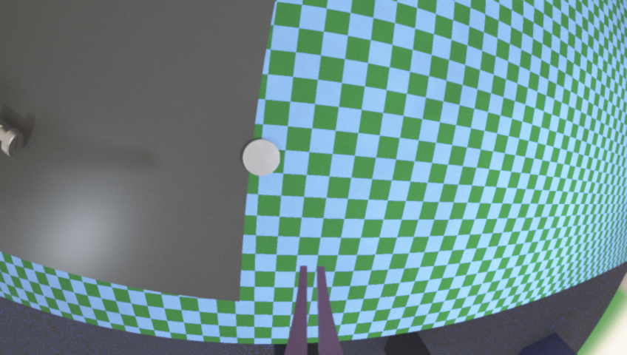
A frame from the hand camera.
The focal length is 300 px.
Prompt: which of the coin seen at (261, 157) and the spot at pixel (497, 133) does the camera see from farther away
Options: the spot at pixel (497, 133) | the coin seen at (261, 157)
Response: the spot at pixel (497, 133)

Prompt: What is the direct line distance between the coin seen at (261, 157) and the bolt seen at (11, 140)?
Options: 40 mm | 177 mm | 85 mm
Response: 177 mm

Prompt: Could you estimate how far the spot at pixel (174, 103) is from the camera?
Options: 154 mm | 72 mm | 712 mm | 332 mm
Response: 154 mm

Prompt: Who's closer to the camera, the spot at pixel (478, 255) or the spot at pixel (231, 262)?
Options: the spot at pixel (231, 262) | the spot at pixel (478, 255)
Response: the spot at pixel (231, 262)

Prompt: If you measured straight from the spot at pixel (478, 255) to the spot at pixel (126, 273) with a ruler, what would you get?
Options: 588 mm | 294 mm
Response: 294 mm

